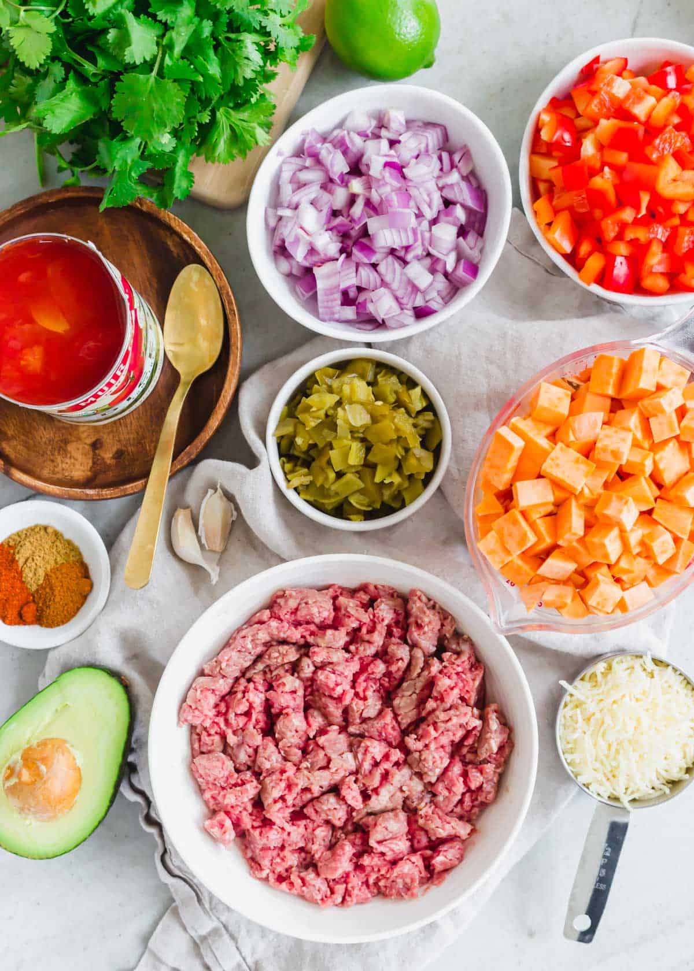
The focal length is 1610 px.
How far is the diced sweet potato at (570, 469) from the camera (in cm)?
72.6
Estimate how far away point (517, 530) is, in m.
0.730
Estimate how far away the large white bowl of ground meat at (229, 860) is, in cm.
76.3
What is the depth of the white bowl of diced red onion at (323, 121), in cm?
79.5
